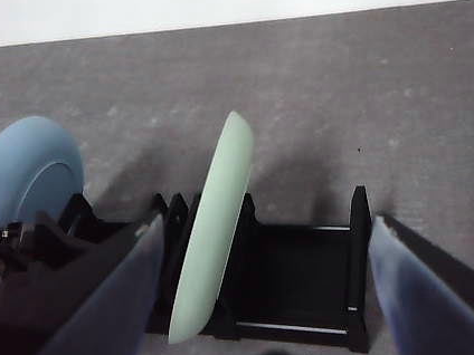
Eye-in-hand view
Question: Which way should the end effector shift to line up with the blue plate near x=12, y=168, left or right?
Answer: Left

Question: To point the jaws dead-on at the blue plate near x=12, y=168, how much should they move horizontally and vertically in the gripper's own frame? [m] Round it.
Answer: Left: 0.21 metres, down: 0.11 metres

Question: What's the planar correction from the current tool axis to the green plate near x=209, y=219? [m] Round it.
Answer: Left: 0.04 metres, down: 0.11 metres

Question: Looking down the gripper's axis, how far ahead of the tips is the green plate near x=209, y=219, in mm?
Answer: About 193 millimetres

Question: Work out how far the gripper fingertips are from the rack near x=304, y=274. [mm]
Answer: About 29 millimetres

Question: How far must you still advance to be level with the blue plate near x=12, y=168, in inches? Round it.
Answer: About 11 inches

